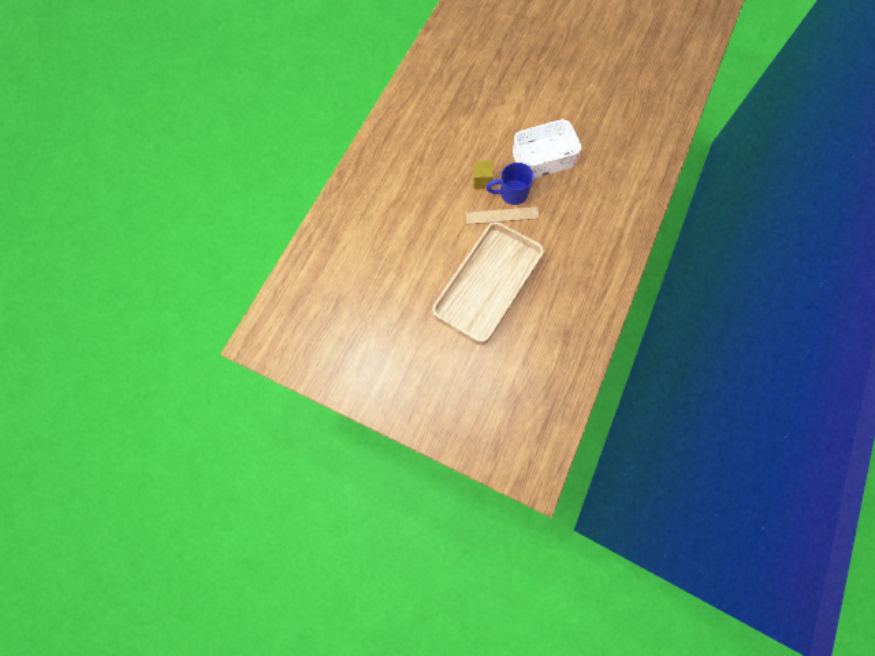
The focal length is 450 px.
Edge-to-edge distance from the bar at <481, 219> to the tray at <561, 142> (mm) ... 77 millimeters
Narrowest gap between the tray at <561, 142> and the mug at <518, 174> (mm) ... 12 millimeters
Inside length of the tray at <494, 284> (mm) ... 243 millimeters
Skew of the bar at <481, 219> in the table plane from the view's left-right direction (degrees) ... 3 degrees
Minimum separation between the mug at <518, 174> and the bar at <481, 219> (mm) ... 12 millimeters
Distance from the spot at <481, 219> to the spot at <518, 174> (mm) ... 133 millimeters
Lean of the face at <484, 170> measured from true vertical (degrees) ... 88 degrees
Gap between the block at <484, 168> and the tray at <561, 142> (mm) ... 63 millimeters
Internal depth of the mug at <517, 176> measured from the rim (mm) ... 56 millimeters
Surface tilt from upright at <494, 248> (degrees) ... 90 degrees
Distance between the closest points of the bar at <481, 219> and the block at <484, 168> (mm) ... 60 millimeters
